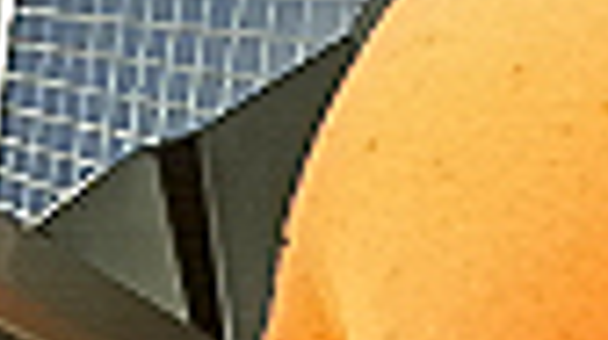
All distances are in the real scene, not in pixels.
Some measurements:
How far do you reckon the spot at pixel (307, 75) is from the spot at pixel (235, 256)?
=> They're about 14.7 centimeters apart.
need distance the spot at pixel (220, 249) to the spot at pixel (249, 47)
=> About 37.1 centimeters apart.
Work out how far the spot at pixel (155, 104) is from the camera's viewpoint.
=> Estimated at 88.4 centimeters.
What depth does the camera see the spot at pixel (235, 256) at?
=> About 48.4 centimeters.
